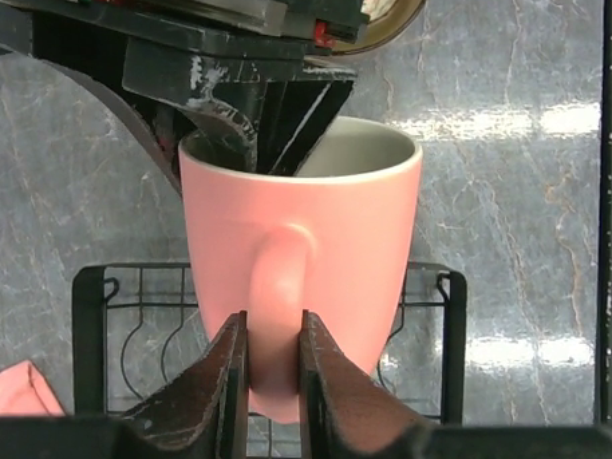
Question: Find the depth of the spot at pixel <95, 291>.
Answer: Approx. 40.8 cm.

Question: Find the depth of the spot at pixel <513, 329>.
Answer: Approx. 43.2 cm.

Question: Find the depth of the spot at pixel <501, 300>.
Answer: Approx. 43.2 cm.

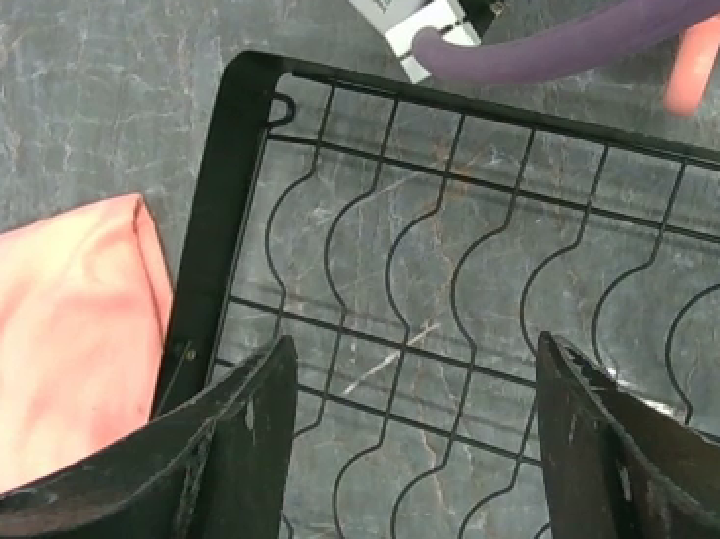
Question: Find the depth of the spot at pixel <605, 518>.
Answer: Approx. 9.1 cm.

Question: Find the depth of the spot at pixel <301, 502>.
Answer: Approx. 43.0 cm.

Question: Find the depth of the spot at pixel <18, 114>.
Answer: Approx. 49.1 cm.

